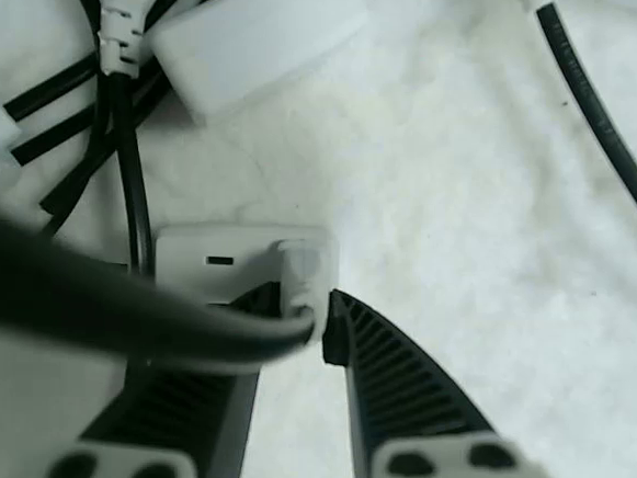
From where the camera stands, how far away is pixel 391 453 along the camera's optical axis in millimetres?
77

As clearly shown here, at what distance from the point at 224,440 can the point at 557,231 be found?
0.309 feet

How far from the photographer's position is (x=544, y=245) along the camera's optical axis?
12.7 cm

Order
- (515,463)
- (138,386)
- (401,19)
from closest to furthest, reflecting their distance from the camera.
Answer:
(515,463)
(138,386)
(401,19)

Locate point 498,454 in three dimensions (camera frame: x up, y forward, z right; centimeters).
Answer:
(-3.3, 7.6, 2.8)

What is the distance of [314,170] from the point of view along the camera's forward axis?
0.124 m

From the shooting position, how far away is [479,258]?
12.7 centimetres

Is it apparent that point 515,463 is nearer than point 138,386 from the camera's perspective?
Yes

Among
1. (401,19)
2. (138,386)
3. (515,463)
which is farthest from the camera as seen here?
(401,19)

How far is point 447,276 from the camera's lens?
0.422 feet

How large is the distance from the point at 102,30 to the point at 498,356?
126mm

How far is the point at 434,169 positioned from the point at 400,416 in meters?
0.062

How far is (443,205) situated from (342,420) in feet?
0.213

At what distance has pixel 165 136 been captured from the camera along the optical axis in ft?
0.402

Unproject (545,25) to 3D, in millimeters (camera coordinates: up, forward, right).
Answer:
(50, 116, 53)

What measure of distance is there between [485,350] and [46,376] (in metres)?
0.119

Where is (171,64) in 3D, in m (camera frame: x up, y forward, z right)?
(0.039, 0.110, -0.032)

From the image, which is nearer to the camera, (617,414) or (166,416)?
(166,416)

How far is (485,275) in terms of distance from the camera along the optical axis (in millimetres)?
128

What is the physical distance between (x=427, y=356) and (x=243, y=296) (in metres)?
0.048

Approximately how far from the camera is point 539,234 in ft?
0.413

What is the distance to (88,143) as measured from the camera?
12.3 cm

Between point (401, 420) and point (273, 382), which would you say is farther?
point (273, 382)
